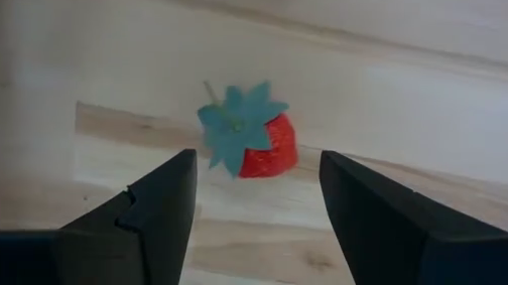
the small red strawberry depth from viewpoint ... 6.0 inches.
